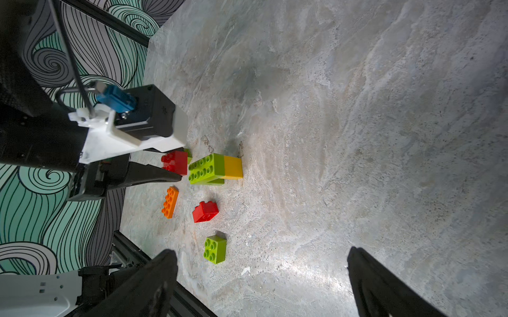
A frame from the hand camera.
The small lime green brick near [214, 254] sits 28.7 centimetres from the camera.
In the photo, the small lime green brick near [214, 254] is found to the left of the gripper.
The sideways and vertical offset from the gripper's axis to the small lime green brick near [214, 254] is 7.3 centimetres to the left and 17.2 centimetres down.
